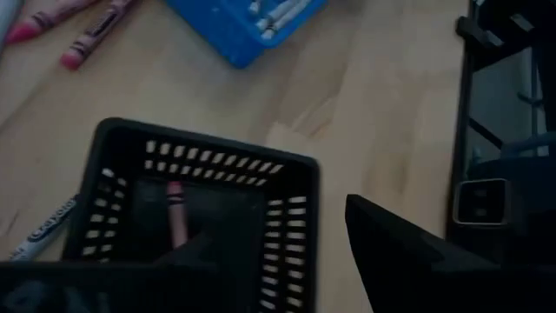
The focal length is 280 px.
Swinging the camera to the right, is the pale grey crayon at (39,234) lost from view earlier or later than the middle of the current shot?
Options: earlier | later
earlier

Would packing the pale grey crayon at (39,234) away shrink the tally of items right of the gripper in the camera's view?
Options: yes | no
no

